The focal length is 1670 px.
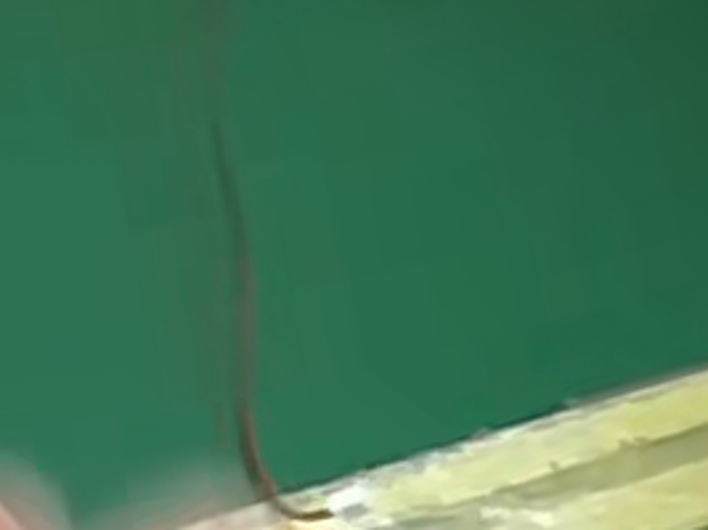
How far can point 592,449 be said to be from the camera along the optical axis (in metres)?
0.412

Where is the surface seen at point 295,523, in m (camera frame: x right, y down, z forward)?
(-0.014, 0.059, 0.384)

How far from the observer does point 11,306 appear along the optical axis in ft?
2.074

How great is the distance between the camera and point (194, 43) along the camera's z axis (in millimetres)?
621

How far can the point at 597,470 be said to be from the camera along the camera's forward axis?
0.410m

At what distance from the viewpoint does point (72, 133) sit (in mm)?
622

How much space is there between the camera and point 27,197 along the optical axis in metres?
0.623

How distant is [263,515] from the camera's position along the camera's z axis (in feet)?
1.270

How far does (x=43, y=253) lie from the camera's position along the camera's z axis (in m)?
0.629

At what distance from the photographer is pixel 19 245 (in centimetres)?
62.7
